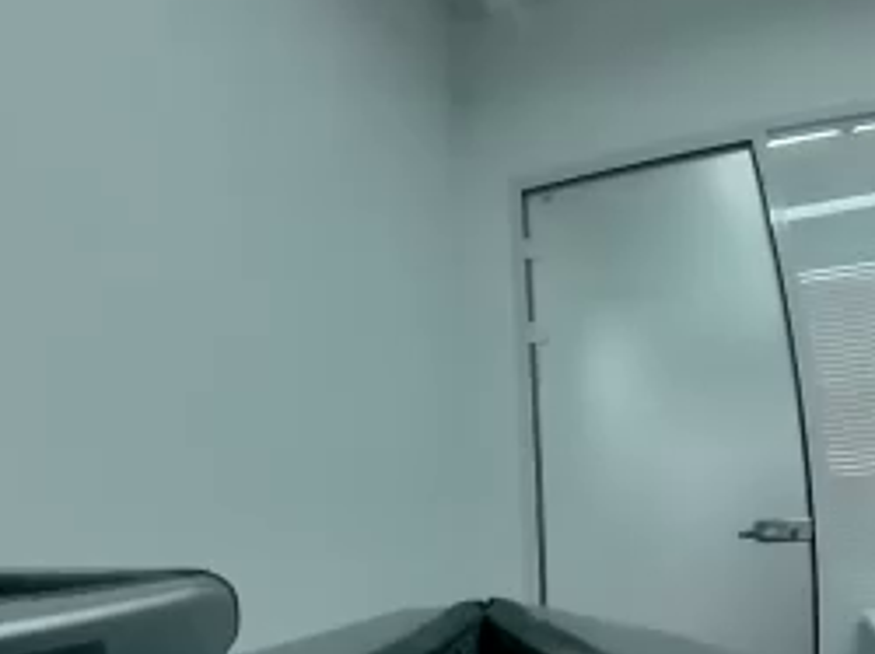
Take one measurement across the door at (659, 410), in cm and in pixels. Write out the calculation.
Physical size: about 88.4 cm
Opposite edges: (529, 419), (798, 402)
Size in the image = sqrt((798 - 529)^2 + (419 - 402)^2) = 270 px
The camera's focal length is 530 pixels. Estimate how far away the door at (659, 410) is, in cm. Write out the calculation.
Depth = focal length * physical size / size in the image = 530 * 88.4 / 270 = 173.5 cm
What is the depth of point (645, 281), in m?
1.767
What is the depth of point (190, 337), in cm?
97.4
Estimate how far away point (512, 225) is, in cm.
200.8
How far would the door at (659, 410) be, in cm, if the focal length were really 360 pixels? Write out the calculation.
Depth = focal length * physical size / size in the image = 360 * 88.4 / 270 = 117.9 cm
